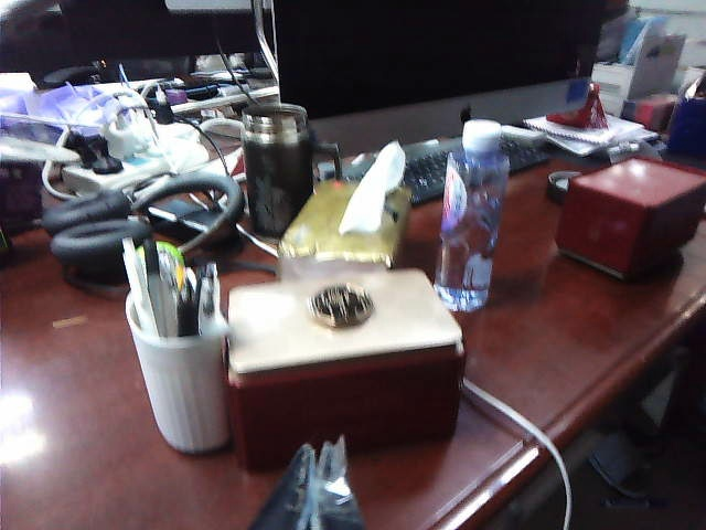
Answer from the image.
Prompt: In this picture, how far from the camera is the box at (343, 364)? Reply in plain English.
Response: It's 315 millimeters away.

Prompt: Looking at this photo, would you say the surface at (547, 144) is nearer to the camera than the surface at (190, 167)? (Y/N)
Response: N

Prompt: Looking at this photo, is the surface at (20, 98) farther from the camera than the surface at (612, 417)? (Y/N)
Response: Y

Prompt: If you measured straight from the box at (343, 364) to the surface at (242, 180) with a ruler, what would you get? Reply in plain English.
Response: I get 579 millimeters.

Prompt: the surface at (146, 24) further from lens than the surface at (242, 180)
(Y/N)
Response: Y

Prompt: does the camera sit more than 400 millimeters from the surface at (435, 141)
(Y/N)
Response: Y

